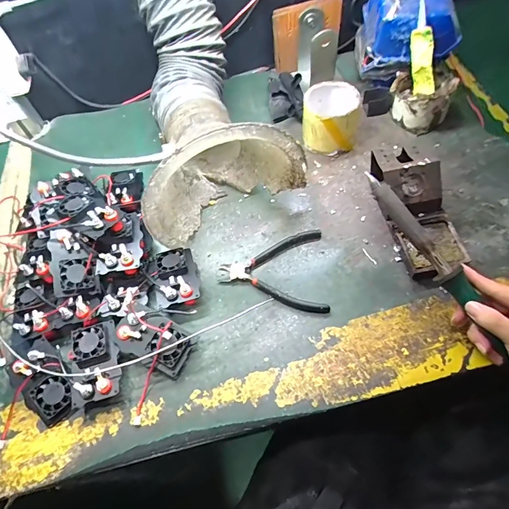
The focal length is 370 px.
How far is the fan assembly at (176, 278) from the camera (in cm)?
49.4
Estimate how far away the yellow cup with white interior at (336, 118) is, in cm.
58.1
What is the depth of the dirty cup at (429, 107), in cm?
59.0
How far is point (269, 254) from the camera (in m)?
0.488
